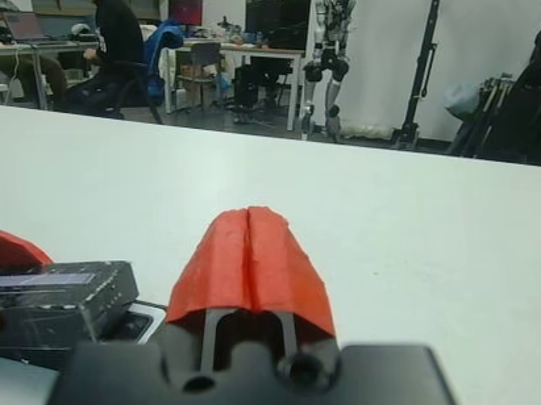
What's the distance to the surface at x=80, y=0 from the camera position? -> ~4054mm
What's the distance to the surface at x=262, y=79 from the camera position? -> ~3960mm
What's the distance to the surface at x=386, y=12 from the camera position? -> ~3117mm
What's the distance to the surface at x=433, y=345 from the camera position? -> ~246mm
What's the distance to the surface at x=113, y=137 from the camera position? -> ~648mm
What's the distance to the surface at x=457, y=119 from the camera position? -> ~3069mm
